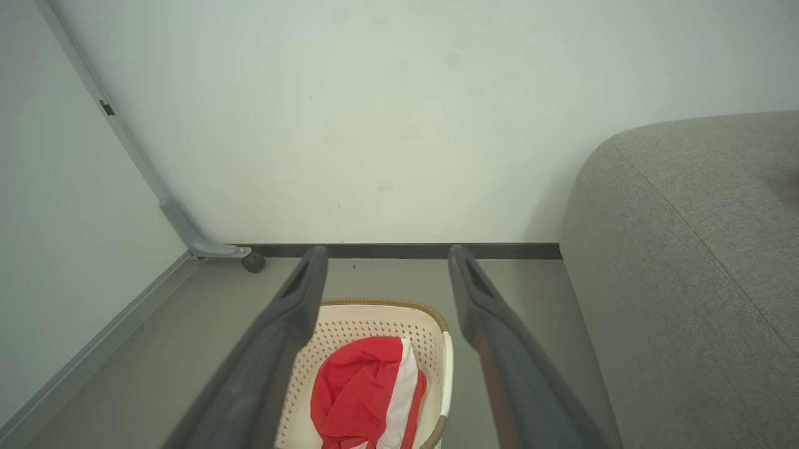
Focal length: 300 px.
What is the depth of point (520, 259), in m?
0.70
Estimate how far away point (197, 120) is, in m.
0.66
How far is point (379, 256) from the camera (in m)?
0.79
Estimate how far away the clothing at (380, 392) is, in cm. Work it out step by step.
Physical span ≈ 19.4 cm
Opposite edges: (312, 392), (424, 392)
Span in the image = 424 - 312 = 112 px
Distance = focal length * physical span / span in the image = 300 * 19.4 / 112 = 52.0 cm
